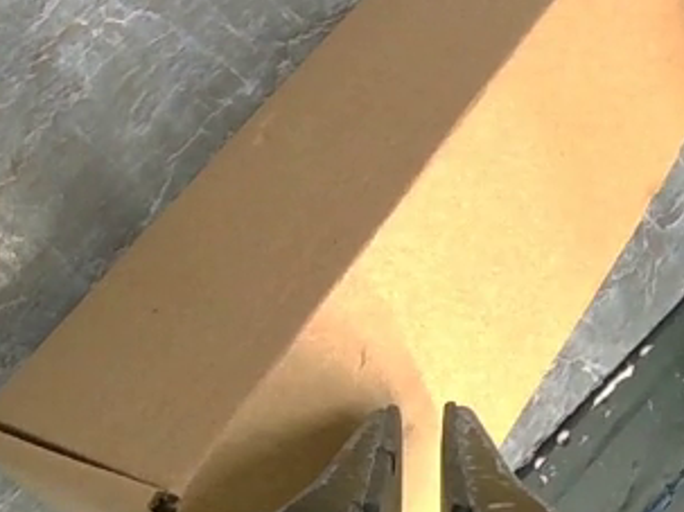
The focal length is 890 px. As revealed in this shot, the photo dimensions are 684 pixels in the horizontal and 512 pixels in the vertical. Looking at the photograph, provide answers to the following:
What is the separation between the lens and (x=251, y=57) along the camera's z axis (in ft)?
0.80

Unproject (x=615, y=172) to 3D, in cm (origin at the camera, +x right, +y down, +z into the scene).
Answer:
(5.9, -1.8, 18.7)

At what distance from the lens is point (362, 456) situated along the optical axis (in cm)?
11.9

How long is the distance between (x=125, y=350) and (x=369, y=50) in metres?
0.10

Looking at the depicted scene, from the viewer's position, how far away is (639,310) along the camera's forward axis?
13.61 inches

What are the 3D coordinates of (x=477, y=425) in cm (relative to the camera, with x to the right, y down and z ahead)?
(2.1, 2.6, 13.4)

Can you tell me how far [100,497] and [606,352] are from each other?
0.773 ft

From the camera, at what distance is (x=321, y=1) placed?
0.844ft

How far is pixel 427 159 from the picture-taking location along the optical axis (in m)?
0.16

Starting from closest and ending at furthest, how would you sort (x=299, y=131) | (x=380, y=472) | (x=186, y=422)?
(x=380, y=472)
(x=186, y=422)
(x=299, y=131)

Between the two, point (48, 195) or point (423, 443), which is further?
point (48, 195)

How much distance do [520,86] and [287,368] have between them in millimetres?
73

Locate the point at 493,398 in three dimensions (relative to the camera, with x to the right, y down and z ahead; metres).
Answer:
(0.029, 0.027, 0.164)

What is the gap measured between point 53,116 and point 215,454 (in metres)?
0.11

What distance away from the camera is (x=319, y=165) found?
0.615ft

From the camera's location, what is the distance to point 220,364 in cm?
14.8

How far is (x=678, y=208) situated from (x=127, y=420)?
11.01 inches

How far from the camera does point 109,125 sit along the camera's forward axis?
0.718 feet

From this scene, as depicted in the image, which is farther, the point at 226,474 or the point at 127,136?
the point at 127,136

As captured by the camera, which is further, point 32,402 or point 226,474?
point 32,402

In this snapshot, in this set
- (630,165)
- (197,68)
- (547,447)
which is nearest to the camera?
(630,165)

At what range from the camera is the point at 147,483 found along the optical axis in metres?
0.13

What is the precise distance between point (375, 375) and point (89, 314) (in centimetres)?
8.2
